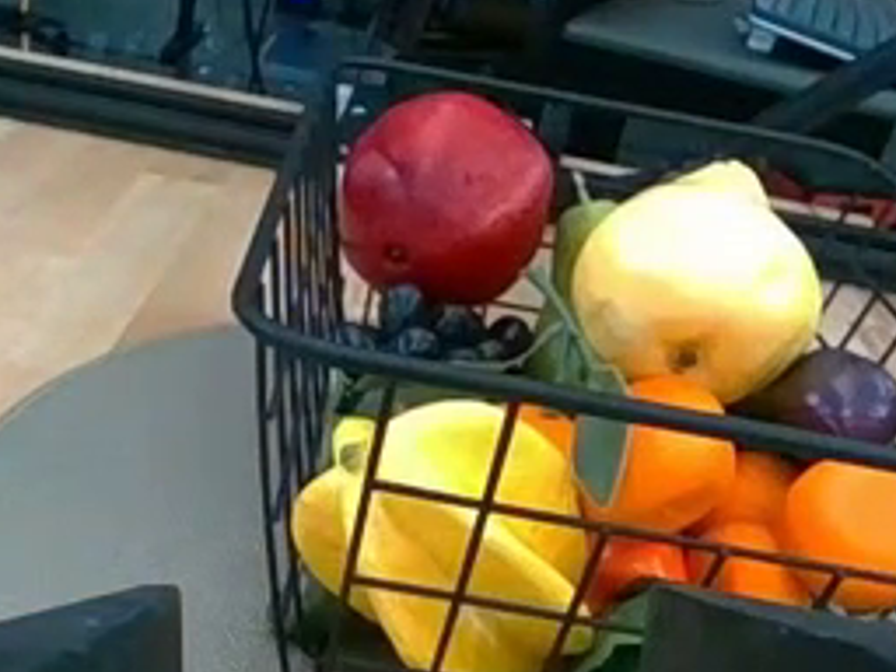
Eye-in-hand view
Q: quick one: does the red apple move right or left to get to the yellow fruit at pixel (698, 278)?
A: right
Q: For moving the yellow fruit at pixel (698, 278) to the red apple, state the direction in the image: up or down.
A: up
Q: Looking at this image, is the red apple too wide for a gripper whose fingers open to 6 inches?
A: nope
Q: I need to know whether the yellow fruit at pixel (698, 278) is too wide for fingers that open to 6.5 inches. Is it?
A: nope
